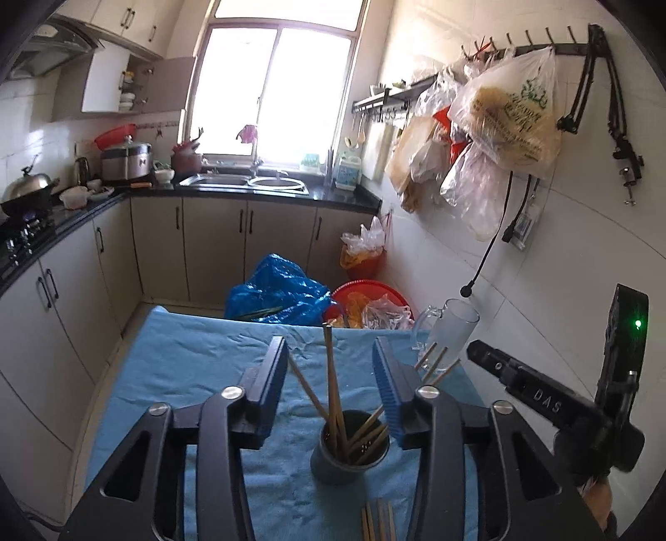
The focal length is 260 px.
How much farther into the scene does pixel 313,211 lie than pixel 475,397?
A. 1.894 m
B. 4.003 m
C. 0.896 m
C
How far does the camera sit from pixel 222,179?
A. 2.751 m
B. 1.439 m
C. 0.753 m
B
Which is closer to the camera if you compare pixel 433,252 and pixel 170,355?
A. pixel 170,355
B. pixel 433,252
A
Pixel 477,104 or pixel 434,485: which one is nearer the camera?
A. pixel 477,104
B. pixel 434,485
B
Distance, pixel 433,252 to pixel 170,355?
A. 0.872 m
B. 1.508 m
A
